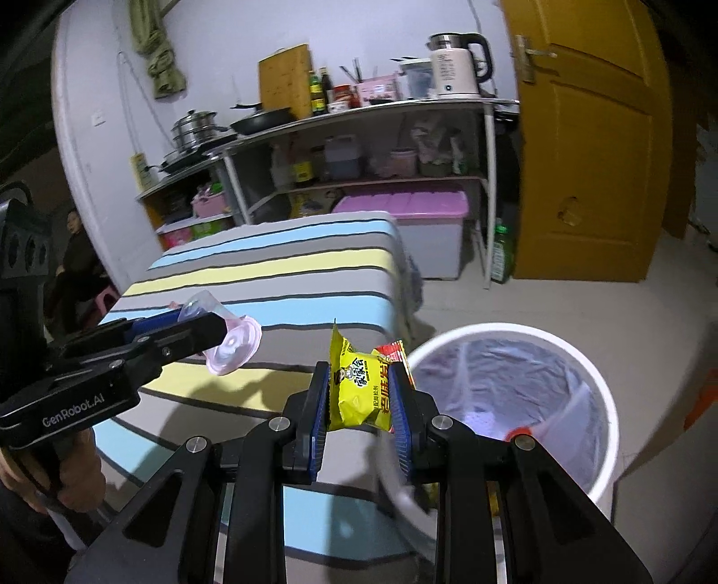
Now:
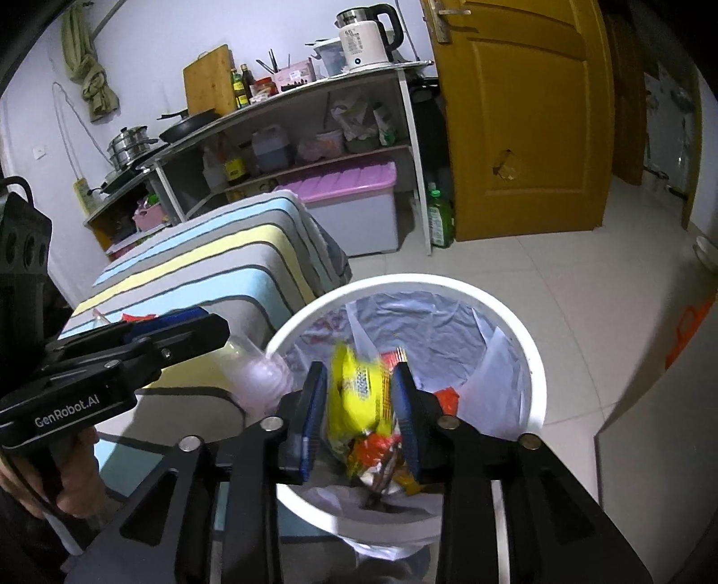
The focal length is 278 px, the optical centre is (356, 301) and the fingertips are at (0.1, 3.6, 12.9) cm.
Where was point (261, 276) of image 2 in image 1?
[387, 306]
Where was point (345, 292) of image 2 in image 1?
[462, 333]
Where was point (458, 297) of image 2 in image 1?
[556, 351]
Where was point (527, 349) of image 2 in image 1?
[608, 403]
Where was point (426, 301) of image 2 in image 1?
[526, 350]
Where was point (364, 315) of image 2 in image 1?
[471, 355]
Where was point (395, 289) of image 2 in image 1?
[503, 336]
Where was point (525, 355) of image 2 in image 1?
[606, 407]
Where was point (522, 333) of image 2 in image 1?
[604, 389]
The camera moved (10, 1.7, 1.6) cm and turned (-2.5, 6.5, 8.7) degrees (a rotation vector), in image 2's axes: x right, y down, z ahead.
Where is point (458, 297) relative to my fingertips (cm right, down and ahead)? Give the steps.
Match in image 1: (556, 351)
Lens distortion: too large to triangulate
Depth by eye ≈ 25.9 cm
Right of the camera ≈ 9.9 cm
Down from the camera ≈ -0.4 cm
Offset = (right, down, depth) − fingertips = (9.9, -0.4, 25.9) − (0.1, 3.6, 12.9) = (9.8, -4.0, 13.0) cm
Between the fingers? no
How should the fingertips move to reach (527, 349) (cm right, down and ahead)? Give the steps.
Match in image 1: (608, 403)
Lens distortion: too large to triangulate
Depth by eye ≈ 18.7 cm
Right of the camera ≈ 13.6 cm
Down from the camera ≈ 3.8 cm
Offset = (right, down, depth) − fingertips = (13.6, 3.8, 18.7) − (0.1, 3.6, 12.9) = (13.5, 0.2, 5.8) cm
Between the fingers? no
